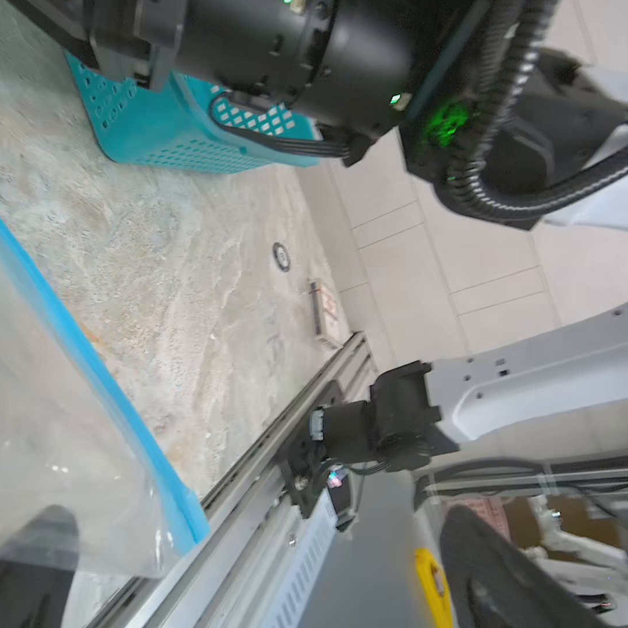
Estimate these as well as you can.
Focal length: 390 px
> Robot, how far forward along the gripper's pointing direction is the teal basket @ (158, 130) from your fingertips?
I'd say 22 cm.
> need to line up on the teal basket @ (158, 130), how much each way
Needs 7 cm to the left and 6 cm up to point at the teal basket @ (158, 130).
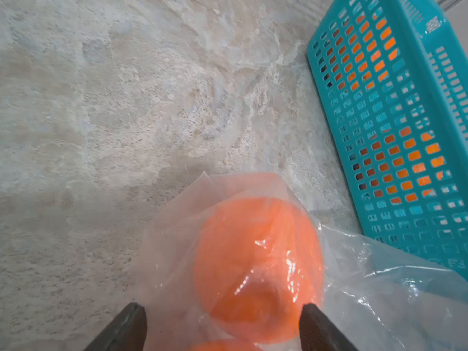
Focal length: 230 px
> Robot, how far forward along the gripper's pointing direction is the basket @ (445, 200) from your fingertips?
I'd say 9 cm.
